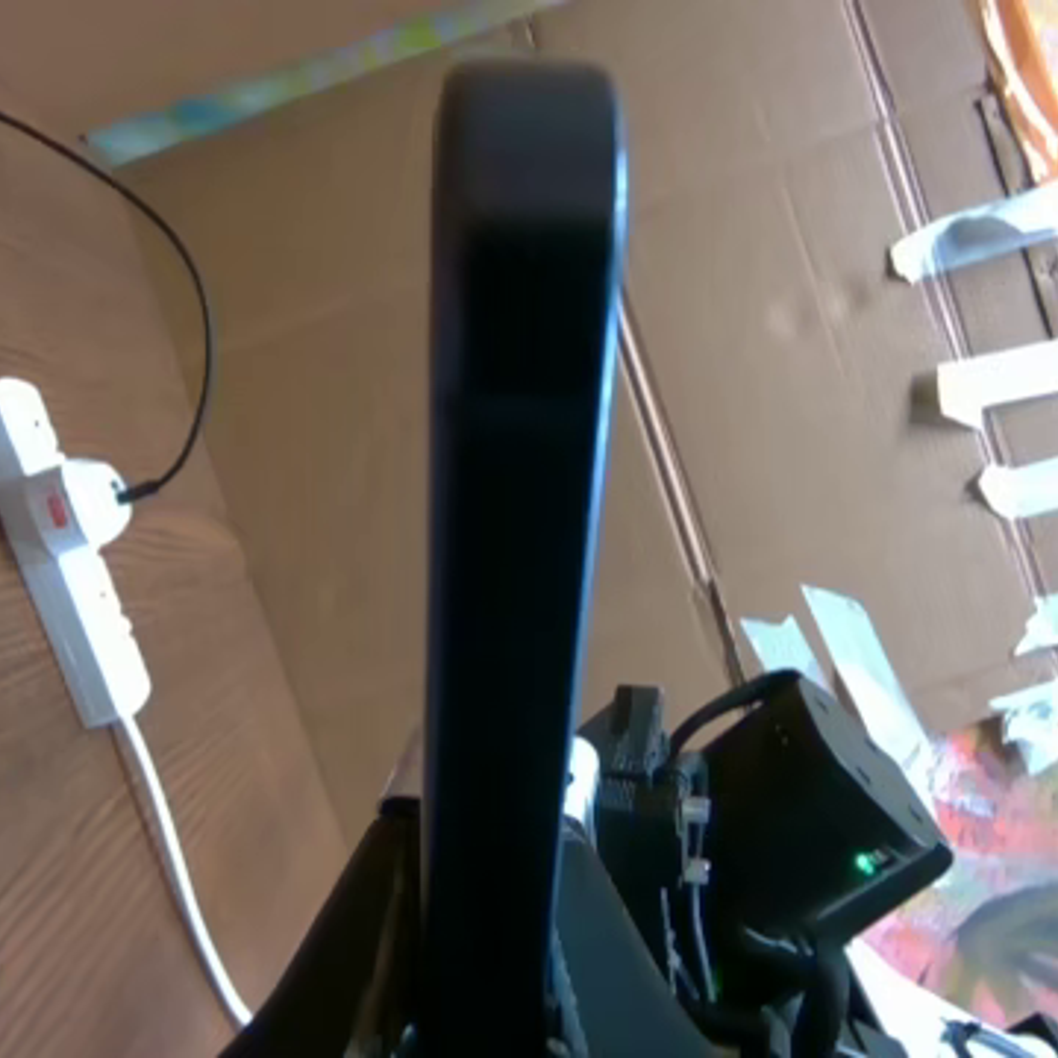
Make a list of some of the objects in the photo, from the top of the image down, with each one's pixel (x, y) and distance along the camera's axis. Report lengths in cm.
1. colorful painted sheet: [121, 142], 94.3 cm
2. brown cardboard sheet: [304, 221], 96.0 cm

